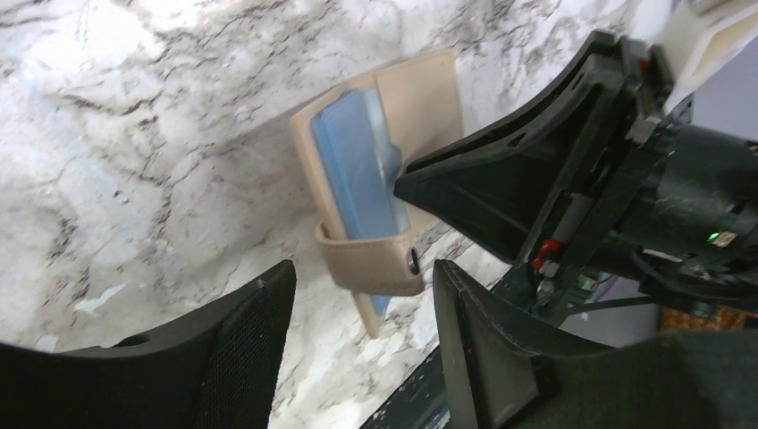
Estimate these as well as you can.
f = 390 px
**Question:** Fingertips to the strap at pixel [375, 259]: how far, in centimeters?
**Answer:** around 0.6 centimeters

